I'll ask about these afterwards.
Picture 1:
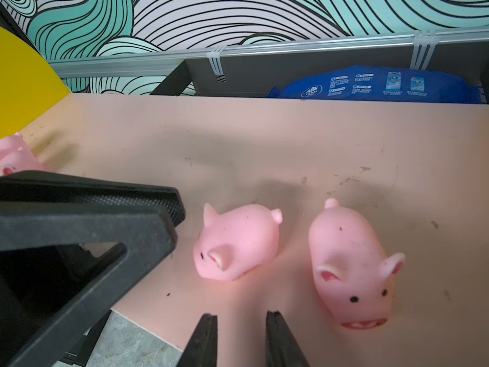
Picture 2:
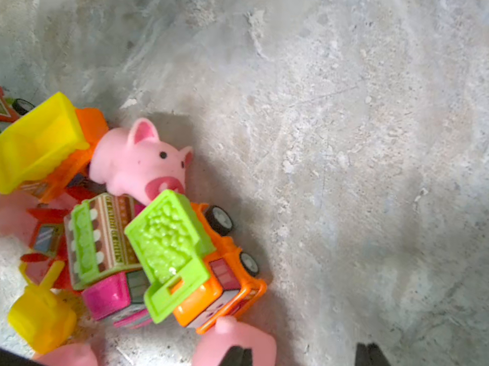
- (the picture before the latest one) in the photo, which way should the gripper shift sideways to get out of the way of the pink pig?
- Left
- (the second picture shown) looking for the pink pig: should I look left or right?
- Left
